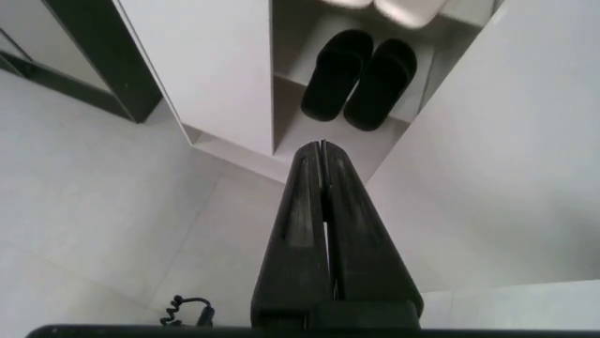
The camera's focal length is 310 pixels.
The depth of point [177, 317] is 0.774m.
Relative to the camera, point [264, 224] sits at a depth of 0.849m.
Seen from the camera, point [262, 232] lies at a depth of 0.839m.
The camera is separated from point [456, 322] by 0.736m.
